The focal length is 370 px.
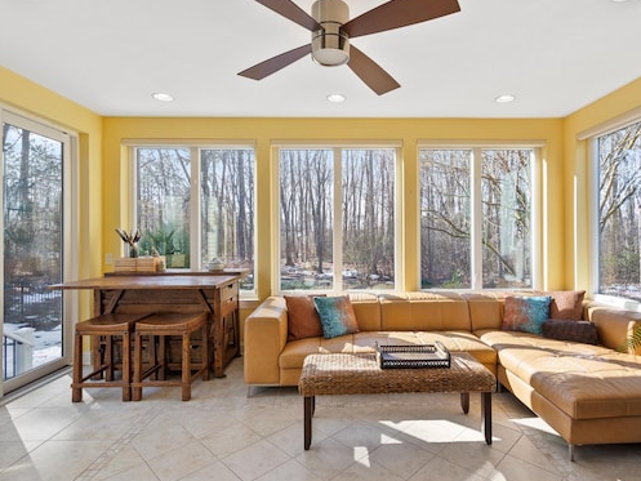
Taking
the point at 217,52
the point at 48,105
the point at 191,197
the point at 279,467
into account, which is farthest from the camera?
the point at 191,197

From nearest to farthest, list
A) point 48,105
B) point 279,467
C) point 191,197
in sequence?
point 279,467, point 48,105, point 191,197

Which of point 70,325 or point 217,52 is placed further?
point 70,325

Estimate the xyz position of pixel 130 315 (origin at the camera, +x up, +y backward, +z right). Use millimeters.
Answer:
(-673, -3474, -1702)

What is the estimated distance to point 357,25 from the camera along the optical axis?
166cm

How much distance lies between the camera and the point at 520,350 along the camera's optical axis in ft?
8.98

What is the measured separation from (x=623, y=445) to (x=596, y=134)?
2778 millimetres

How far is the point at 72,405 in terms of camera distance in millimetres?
2959

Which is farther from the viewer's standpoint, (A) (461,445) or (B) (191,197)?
(B) (191,197)

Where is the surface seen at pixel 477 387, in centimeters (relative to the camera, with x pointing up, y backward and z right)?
(-87, -213, 94)

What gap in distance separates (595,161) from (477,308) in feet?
6.53

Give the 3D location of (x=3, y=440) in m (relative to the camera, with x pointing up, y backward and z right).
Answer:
(-1.24, -2.46, -1.96)

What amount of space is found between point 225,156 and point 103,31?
6.19ft

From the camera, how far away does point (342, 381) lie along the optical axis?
7.22ft

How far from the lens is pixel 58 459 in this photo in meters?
2.24

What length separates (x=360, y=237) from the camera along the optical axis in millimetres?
4094

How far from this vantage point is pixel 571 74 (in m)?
2.74

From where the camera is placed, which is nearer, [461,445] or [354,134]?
[461,445]

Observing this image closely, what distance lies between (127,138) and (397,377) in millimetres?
3687

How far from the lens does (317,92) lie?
3.22 m

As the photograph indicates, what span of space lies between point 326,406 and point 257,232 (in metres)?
1.98

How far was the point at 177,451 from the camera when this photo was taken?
227 centimetres

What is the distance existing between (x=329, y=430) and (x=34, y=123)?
3580mm
